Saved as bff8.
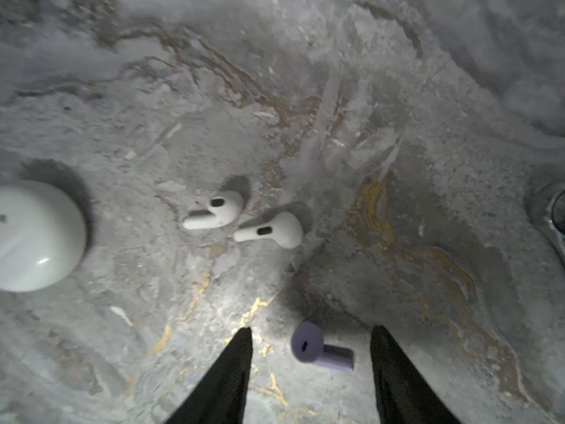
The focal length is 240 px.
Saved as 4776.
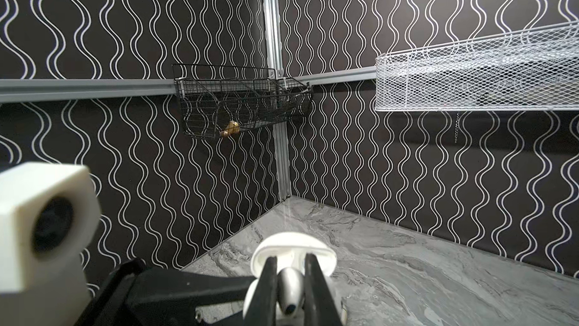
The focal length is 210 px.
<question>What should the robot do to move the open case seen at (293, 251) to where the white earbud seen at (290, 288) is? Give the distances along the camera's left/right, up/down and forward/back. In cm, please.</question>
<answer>Left: 0.2 cm, down: 0.1 cm, back: 2.7 cm.</answer>
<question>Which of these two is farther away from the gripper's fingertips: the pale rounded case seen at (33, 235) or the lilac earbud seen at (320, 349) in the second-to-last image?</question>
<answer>The pale rounded case.</answer>
